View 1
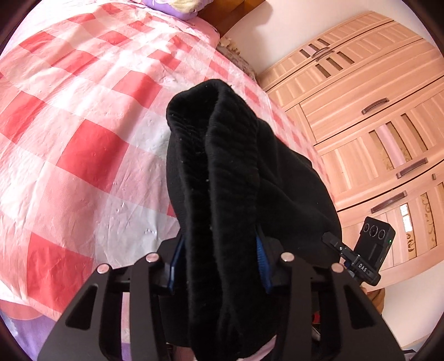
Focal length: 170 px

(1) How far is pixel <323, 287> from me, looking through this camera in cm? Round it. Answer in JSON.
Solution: {"result_cm": 6}
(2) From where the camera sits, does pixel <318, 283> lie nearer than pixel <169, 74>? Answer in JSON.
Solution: {"result": true}
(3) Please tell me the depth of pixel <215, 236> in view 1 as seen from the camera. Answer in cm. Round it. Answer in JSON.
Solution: {"result_cm": 9}
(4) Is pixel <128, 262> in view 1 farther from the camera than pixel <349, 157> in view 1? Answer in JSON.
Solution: {"result": false}
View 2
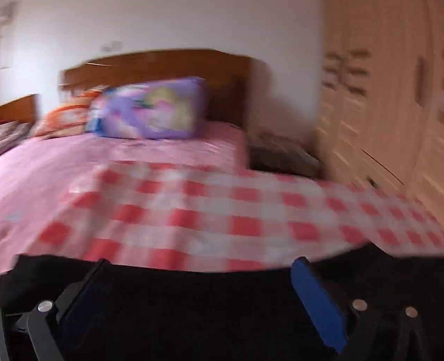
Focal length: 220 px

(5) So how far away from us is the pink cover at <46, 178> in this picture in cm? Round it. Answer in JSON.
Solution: {"result_cm": 66}
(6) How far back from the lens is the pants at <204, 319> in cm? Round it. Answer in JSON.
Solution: {"result_cm": 21}
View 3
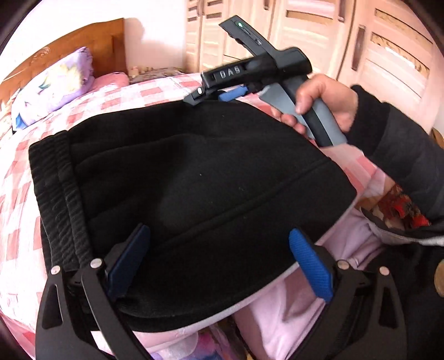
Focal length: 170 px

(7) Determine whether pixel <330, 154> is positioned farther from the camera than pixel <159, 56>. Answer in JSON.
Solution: {"result": false}
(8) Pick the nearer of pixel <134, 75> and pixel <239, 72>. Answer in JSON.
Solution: {"result": "pixel <239, 72>"}
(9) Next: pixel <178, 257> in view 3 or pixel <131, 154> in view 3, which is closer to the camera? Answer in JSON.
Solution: {"result": "pixel <178, 257> in view 3"}
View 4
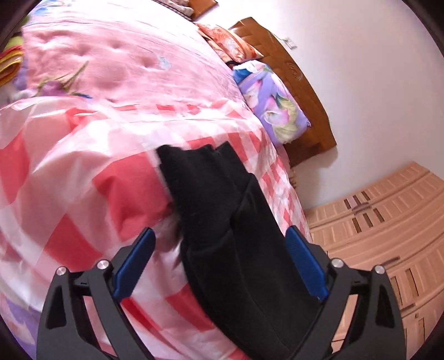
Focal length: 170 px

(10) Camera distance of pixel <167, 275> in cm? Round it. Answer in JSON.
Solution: {"result_cm": 12}
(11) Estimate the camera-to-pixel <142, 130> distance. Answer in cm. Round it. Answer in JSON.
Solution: {"result_cm": 15}
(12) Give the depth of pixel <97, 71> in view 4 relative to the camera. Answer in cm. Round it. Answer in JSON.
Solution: {"result_cm": 21}
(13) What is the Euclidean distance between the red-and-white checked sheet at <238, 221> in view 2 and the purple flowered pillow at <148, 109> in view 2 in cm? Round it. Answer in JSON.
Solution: {"result_cm": 94}
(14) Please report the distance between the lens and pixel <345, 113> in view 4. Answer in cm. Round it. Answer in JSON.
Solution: {"result_cm": 135}
